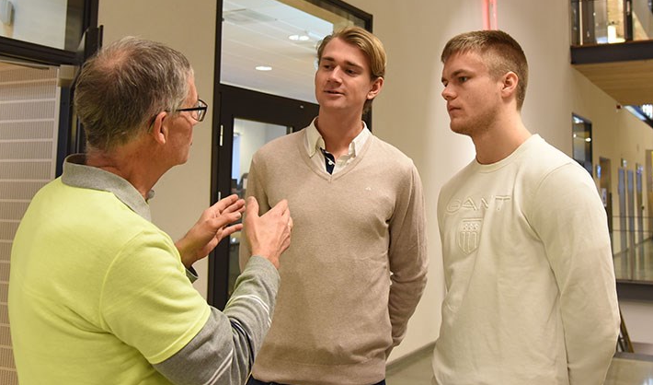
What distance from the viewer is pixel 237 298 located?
1.06 m

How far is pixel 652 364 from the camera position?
552 centimetres

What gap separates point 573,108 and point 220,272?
8.72 metres

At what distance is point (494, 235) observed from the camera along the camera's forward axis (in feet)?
4.65

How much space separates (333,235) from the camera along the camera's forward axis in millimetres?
1646

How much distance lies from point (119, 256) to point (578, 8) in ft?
37.1

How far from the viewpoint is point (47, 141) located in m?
2.58

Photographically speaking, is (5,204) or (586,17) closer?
(5,204)

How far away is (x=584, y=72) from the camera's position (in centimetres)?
1064

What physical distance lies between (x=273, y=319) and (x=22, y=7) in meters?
1.81

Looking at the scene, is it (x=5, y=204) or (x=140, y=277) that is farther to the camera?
(x=5, y=204)

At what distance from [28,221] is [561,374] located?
118 centimetres

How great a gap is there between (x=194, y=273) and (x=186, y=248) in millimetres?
61

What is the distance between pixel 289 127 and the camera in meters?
4.47

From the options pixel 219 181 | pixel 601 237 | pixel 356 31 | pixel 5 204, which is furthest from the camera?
pixel 219 181

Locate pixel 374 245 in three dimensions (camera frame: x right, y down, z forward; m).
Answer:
(0.14, 0.16, 1.70)

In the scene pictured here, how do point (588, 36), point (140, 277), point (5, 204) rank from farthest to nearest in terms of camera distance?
point (588, 36) → point (5, 204) → point (140, 277)

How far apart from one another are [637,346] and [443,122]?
433 centimetres

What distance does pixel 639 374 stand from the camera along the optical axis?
5.16 m

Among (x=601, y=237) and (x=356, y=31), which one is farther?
(x=356, y=31)

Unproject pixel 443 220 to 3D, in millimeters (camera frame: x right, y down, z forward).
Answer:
(327, 78, 1606)

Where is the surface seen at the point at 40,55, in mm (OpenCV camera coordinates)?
(-1179, -562, 2370)

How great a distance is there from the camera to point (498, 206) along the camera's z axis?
1.43 meters
